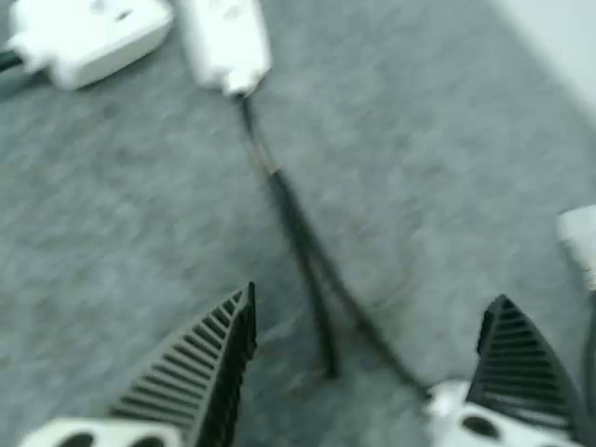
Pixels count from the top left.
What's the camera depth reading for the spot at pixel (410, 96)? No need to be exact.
252mm
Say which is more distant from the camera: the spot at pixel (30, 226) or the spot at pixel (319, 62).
the spot at pixel (319, 62)
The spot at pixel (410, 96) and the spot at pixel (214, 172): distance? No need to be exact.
136mm
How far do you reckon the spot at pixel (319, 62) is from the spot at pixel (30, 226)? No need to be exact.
156mm
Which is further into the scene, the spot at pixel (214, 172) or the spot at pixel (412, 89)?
the spot at pixel (412, 89)
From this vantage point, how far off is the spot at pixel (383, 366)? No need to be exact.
201mm
